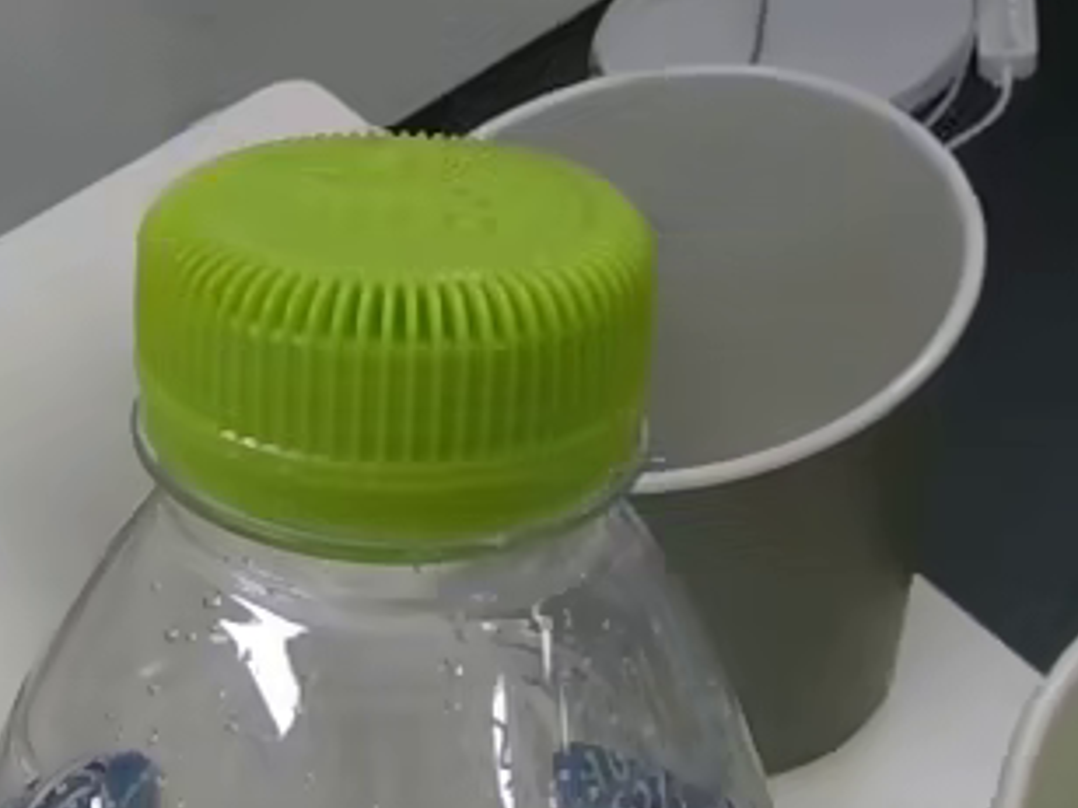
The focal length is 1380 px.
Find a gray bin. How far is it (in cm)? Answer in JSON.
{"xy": [806, 274], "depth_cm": 55.9}
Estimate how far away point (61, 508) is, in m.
0.789
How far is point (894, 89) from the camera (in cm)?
190.6
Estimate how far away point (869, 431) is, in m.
0.398
